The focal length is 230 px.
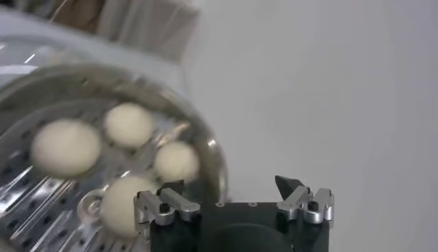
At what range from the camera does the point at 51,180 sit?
10.86 inches

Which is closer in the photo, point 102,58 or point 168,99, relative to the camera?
point 168,99

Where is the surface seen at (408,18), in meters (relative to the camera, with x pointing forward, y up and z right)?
(0.369, 0.183, 0.309)

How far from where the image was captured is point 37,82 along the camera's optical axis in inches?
10.74

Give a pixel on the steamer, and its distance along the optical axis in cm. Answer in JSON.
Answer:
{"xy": [213, 164], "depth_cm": 37.3}

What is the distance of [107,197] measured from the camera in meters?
0.278

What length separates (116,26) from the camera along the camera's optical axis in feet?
4.335

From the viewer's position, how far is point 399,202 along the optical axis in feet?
1.112

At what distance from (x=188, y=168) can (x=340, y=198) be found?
0.282m

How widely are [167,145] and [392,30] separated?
0.433 m

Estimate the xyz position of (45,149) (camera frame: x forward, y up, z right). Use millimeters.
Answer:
(268, -23, -211)

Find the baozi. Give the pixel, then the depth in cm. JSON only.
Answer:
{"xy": [65, 148], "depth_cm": 27.4}

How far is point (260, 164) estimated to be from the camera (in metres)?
0.555

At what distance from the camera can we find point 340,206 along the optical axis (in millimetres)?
404

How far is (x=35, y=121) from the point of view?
0.988ft

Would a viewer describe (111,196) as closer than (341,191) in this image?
Yes

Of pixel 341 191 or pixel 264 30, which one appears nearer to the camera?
pixel 341 191

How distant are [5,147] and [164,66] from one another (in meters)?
0.621

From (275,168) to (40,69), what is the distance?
457 millimetres
